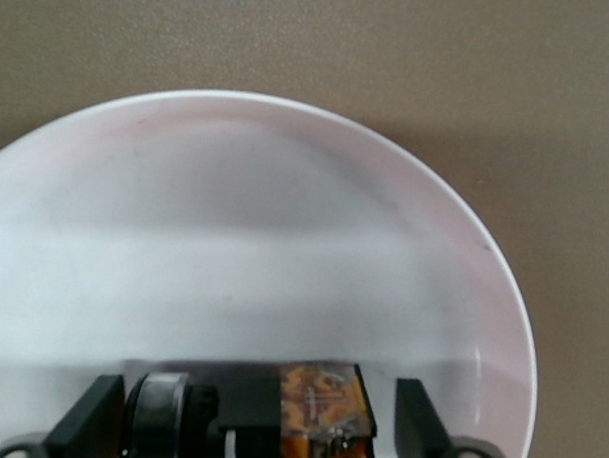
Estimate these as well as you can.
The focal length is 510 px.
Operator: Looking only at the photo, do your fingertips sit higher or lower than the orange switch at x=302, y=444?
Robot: Higher.
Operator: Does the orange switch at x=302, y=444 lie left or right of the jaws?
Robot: Right.
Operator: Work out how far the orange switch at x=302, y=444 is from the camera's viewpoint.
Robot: 12.9 centimeters.
